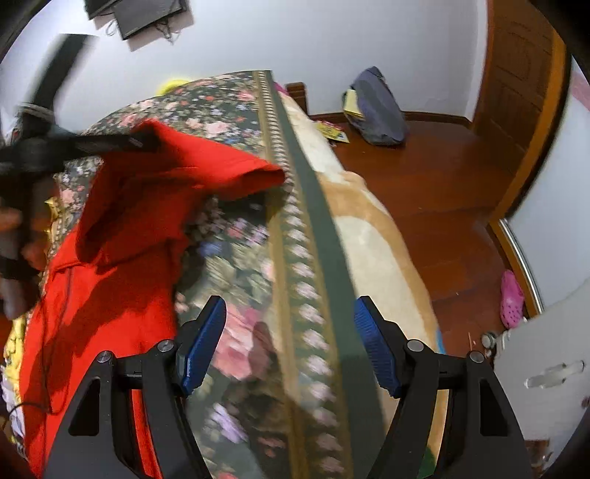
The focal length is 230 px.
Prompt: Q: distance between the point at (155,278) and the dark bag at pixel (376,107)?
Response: 1.262 m.

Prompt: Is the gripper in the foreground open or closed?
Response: Open, with its fingers apart

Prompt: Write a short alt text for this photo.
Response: A gripper with blue finger pads is held over a bed with a floral cover and a bright red cloth.

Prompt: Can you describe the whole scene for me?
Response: A bed with a dark floral cover fills much of the view, with a bright red cloth lying across its left side. A black gripper with blue pads is in the foreground, and another black device is held by a hand at the left. Beyond the bed there is a reddish-brown floor with a dark bag against the wall and a brown wooden door.

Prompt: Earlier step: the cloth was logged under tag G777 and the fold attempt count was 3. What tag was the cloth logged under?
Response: The cloth was logged under tag G777.

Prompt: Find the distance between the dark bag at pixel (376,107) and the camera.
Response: 0.991 m.

